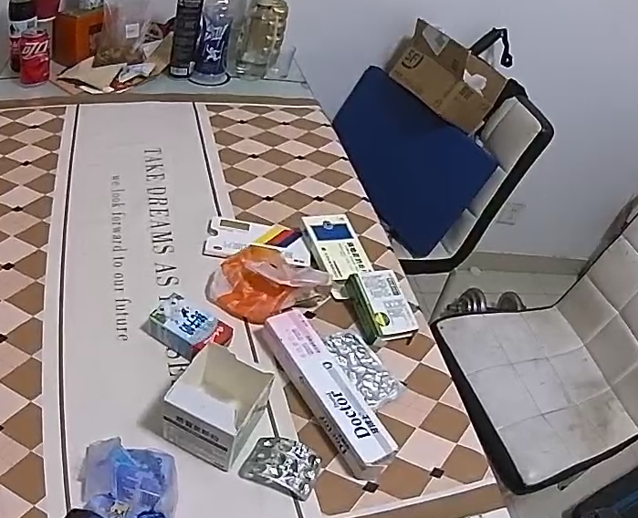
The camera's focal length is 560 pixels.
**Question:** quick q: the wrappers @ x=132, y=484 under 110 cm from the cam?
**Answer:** Yes

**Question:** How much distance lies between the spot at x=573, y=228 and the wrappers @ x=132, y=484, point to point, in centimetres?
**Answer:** It's about 200.7 cm.

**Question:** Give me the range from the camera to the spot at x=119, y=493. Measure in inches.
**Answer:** That's 18.8 in.

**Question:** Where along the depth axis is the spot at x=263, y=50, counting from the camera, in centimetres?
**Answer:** 118.7 cm or so.

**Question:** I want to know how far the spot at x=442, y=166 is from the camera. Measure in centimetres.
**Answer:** Around 130.2 cm.

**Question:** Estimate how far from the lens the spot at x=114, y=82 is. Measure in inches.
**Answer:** The depth is 41.7 in.

